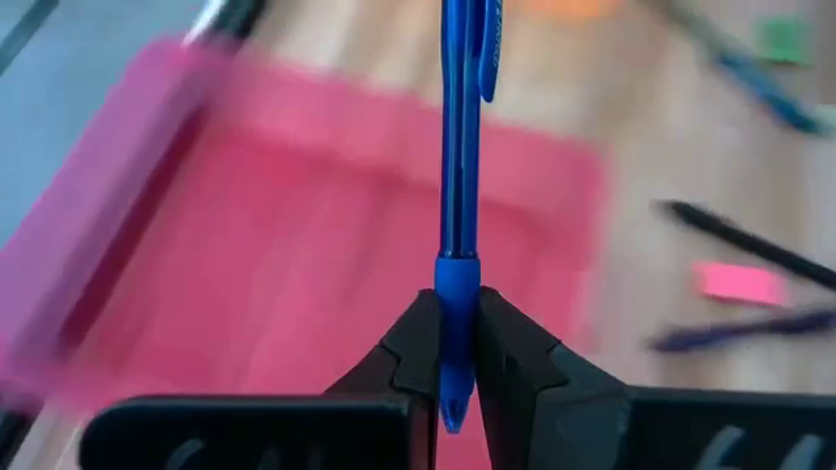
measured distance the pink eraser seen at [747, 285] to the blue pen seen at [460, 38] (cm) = 26.2
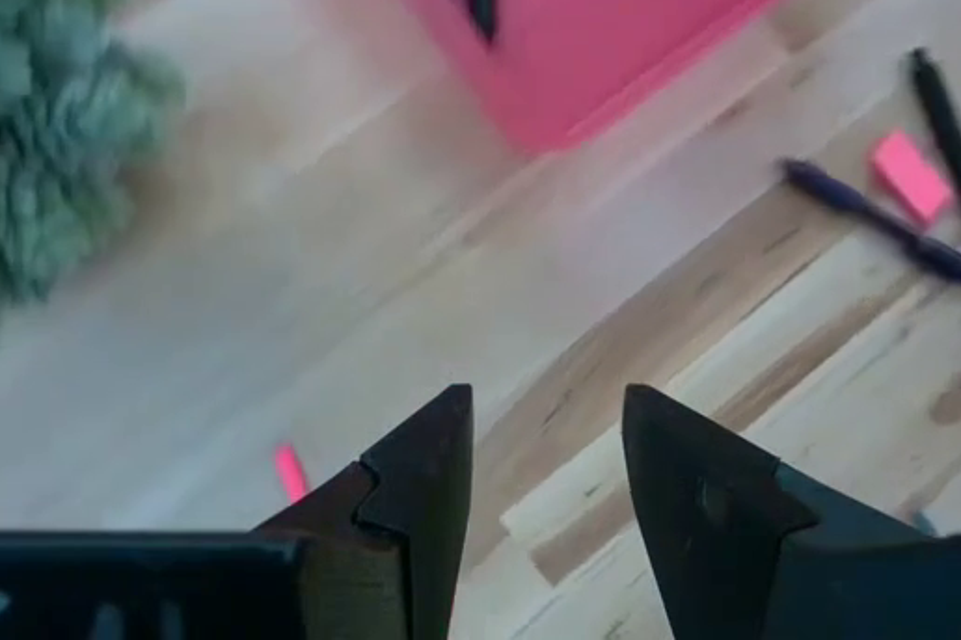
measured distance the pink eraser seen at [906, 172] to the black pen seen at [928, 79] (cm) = 5.0
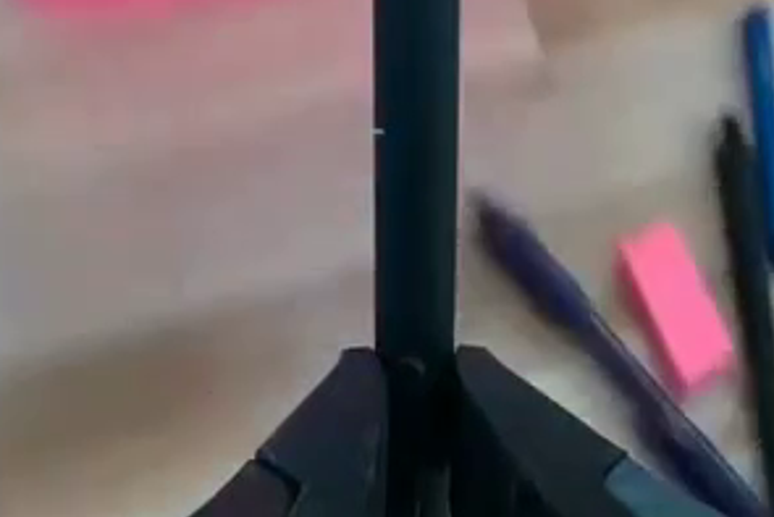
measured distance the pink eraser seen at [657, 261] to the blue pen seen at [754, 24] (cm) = 9.1
